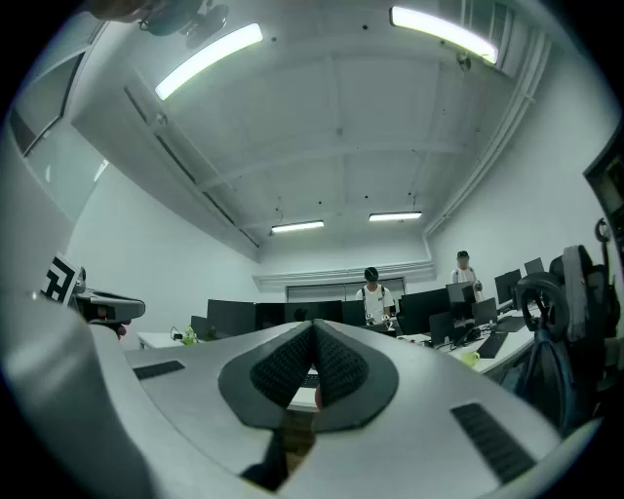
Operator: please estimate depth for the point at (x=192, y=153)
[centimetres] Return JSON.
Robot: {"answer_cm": 192.8}
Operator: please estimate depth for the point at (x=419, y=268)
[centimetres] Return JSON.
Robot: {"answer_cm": 367.3}
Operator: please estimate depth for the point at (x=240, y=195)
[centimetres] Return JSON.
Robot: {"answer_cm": 304.3}
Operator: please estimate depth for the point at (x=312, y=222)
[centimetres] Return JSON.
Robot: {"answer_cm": 308.3}
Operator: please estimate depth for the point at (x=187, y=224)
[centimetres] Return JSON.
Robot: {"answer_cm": 222.7}
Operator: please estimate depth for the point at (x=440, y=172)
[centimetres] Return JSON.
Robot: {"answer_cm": 234.5}
